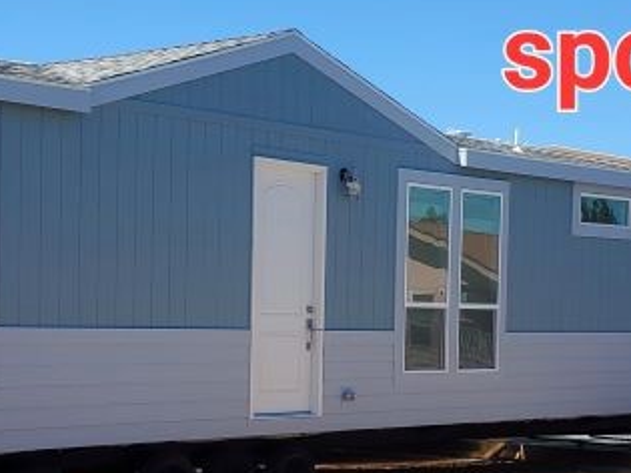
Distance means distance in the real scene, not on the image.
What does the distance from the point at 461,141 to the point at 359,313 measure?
8.62ft

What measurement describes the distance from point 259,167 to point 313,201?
0.75 meters

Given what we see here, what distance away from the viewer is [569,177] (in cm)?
1655

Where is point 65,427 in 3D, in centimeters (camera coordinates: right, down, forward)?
(-188, 144, 1141)

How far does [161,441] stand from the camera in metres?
12.3

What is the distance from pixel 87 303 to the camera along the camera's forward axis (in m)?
11.7

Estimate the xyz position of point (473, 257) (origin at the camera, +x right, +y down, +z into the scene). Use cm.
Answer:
(157, 21, 1551)

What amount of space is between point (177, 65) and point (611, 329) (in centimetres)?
695

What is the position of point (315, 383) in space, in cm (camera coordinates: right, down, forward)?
(0, 131, 1368)

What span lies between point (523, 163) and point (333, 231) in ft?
9.54

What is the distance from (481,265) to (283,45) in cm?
344

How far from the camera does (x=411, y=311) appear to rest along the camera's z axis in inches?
580

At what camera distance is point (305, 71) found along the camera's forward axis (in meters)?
13.8

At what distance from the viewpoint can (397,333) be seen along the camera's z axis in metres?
14.5

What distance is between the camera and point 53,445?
11310 mm

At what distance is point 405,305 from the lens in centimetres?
1463

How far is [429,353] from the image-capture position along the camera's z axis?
14921 mm
